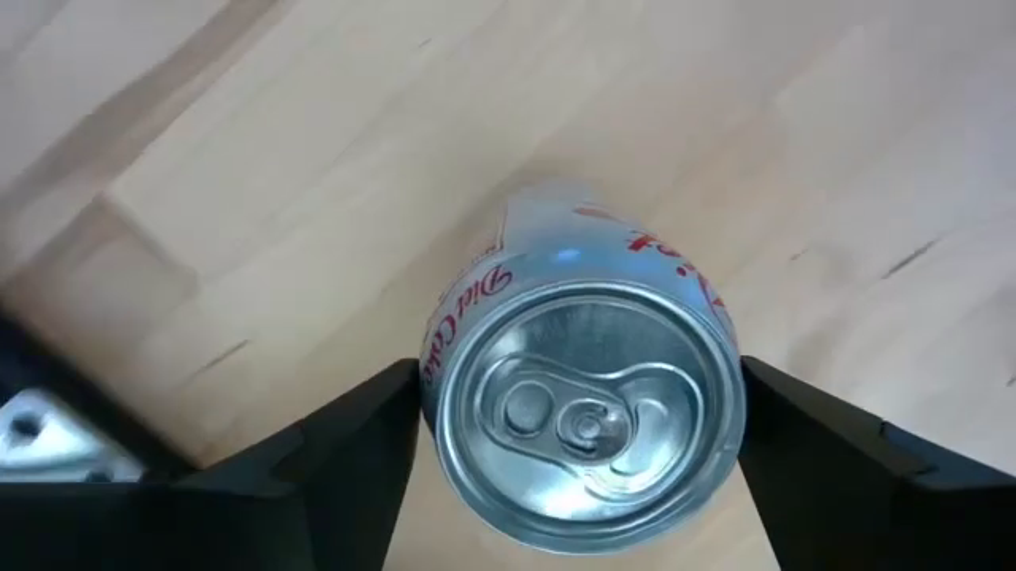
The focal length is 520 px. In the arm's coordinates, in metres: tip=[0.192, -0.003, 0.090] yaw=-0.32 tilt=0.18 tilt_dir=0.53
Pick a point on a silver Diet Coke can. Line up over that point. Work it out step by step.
Silver Diet Coke can: pixel (580, 395)
Where the gripper would land: (560, 380)
Offset right in the image ≈ 0.002 m
Offset up in the image ≈ 0.002 m
Image right, in the arm's axes = (cos(yaw), sin(yaw)) = (cos(-0.32), sin(-0.32)) = (0.949, -0.315)
Image up, in the arm's axes = (-sin(yaw), cos(yaw)) = (0.315, 0.949)
Move = offset right × image right + offset up × image up = 0.002 × (0.949, -0.315) + 0.002 × (0.315, 0.949) = (0.003, 0.001) m
New position = tip + move = (0.192, -0.003) + (0.003, 0.001) = (0.195, -0.002) m
Length of the move = √(0.003² + 0.001²) = 0.003 m
Already lined up (within 0.02 m)? 0.003 < 0.02, so yes
